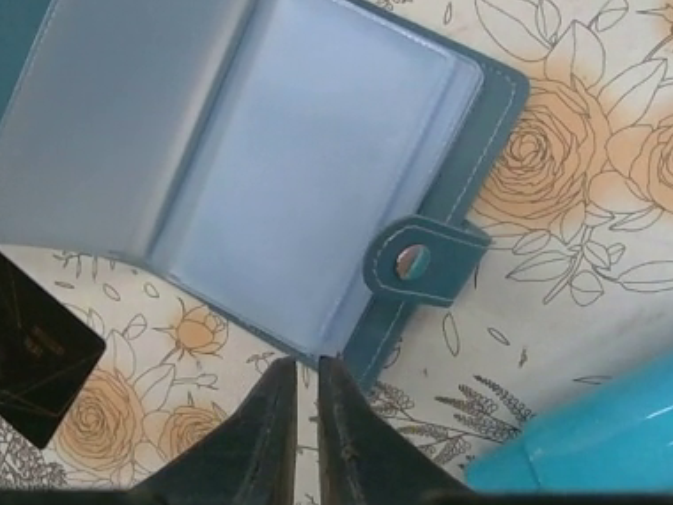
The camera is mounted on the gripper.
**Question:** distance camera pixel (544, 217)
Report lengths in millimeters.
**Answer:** 196mm

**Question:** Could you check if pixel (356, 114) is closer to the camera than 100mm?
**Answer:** no

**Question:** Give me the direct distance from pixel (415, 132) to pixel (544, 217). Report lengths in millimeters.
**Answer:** 43mm

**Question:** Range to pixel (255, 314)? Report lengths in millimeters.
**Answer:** 211mm

